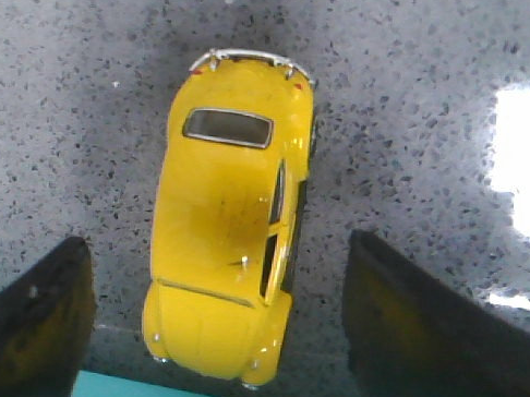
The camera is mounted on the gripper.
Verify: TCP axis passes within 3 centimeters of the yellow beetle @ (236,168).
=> yes
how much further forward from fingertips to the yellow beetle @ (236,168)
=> approx. 0.032 meters
